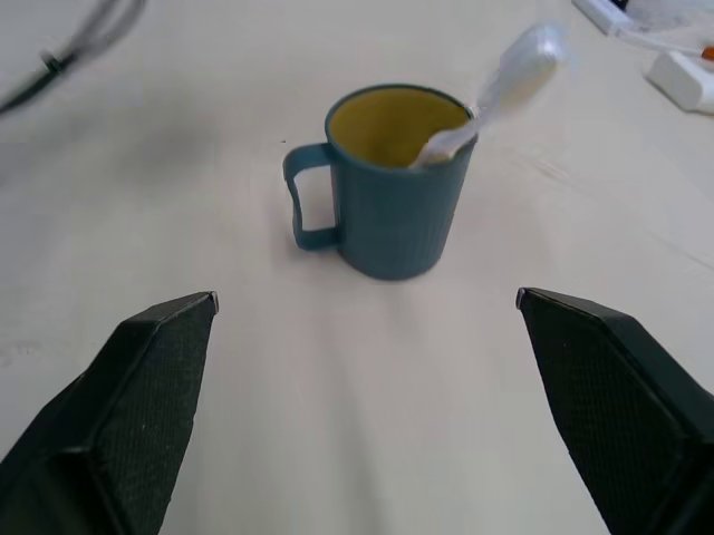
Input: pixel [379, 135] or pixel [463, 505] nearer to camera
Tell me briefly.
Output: Looks like pixel [463, 505].
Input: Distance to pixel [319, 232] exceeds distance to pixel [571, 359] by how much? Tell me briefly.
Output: That's about 19.1 cm.
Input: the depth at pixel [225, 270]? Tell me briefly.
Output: Maybe 28.6 cm.
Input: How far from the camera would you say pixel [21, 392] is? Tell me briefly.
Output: Maybe 23.5 cm.
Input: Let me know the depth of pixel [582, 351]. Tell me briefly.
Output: Depth: 7.7 cm.
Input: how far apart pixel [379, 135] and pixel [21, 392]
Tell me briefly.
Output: Best guess: 24.5 cm.
